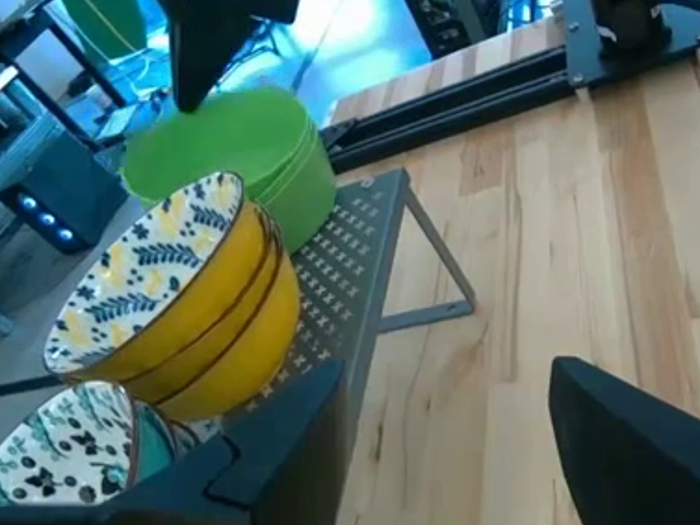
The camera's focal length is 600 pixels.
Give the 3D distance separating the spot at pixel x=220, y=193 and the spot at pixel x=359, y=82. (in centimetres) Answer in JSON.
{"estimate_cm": 281.3}
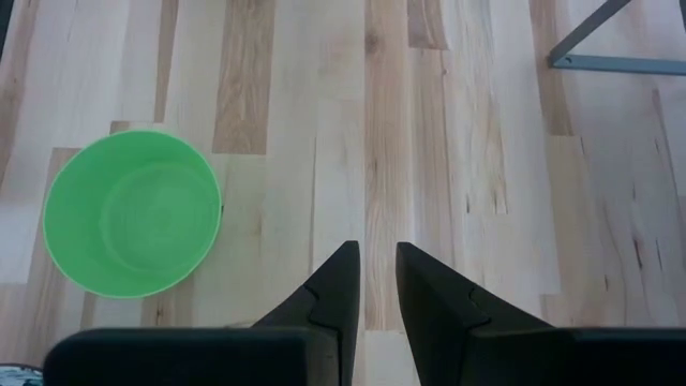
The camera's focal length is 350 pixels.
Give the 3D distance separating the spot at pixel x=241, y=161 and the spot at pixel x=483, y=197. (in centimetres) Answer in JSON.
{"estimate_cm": 21.7}
